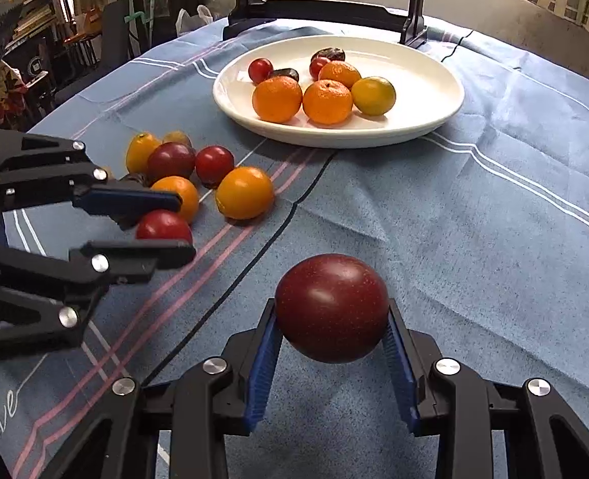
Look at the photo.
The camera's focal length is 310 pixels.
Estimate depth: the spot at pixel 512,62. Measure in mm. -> It's roughly 385 millimetres from the lens.
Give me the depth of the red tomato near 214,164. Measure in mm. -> The camera is 225 millimetres from the red tomato near 214,164.
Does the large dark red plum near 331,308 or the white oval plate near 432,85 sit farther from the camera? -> Probably the white oval plate.
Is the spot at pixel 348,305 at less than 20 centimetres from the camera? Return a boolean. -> True
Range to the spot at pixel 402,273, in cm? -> The spot at pixel 402,273 sits about 16.7 centimetres away.
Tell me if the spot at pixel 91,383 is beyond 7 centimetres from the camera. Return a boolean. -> True
